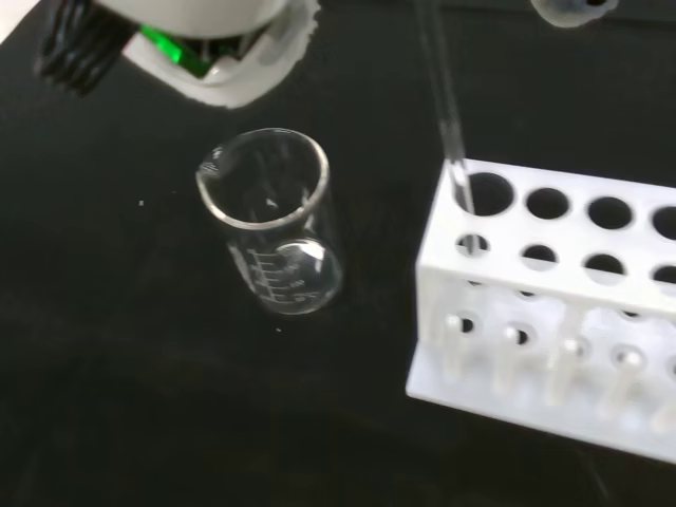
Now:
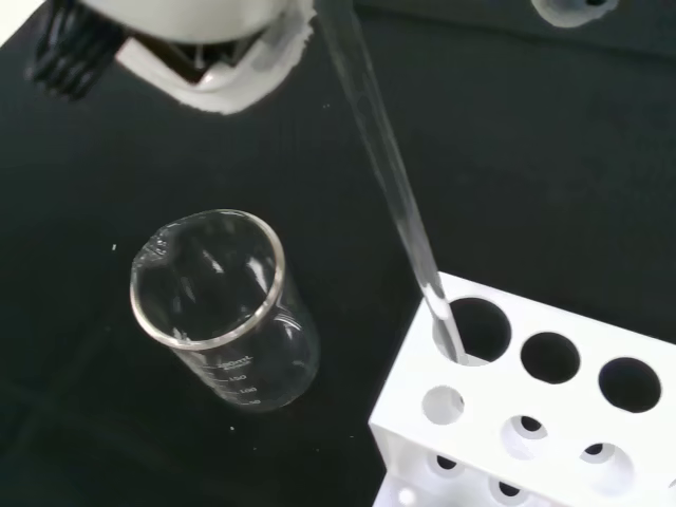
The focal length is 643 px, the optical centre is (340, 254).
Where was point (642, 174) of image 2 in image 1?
[586, 106]
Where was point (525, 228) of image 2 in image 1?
[500, 153]
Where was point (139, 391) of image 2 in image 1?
[188, 312]
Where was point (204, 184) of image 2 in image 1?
[217, 146]
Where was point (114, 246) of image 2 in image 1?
[141, 202]
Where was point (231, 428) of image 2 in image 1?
[276, 329]
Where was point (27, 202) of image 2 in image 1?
[52, 175]
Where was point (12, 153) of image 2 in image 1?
[29, 137]
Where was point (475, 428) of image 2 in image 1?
[500, 255]
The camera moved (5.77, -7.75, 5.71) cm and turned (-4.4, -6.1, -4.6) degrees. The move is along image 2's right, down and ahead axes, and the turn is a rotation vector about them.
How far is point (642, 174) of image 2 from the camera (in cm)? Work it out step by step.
Match in image 1: (586, 106)
Lens distortion: small
Without the rotation = (586, 106) rotated by (4.4, 6.1, 4.6) degrees = (688, 69)
Parallax in y = 69 - 174 = -105 px
Pixels from centre = 69 - 254 = -185 px
Depth = (focal length * move down - pixels from centre * move ahead) / parallax = (643 * (-7.75) - (-185) * 5.71) / (-105) = (-4983.25 - (-1056.35)) / (-105) = -3926.9 / (-105) = 37.4 cm
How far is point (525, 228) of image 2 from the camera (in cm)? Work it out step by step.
Match in image 1: (500, 153)
Lens distortion: small
Without the rotation = (500, 153) rotated by (4.4, 6.1, 4.6) degrees = (588, 114)
Parallax in y = 114 - 228 = -114 px
Pixels from centre = 114 - 254 = -140 px
Depth = (focal length * move down - pixels from centre * move ahead) / parallax = (643 * (-7.75) - (-140) * 5.71) / (-114) = (-4983.25 - (-799.4)) / (-114) = -4183.85 / (-114) = 36.7 cm
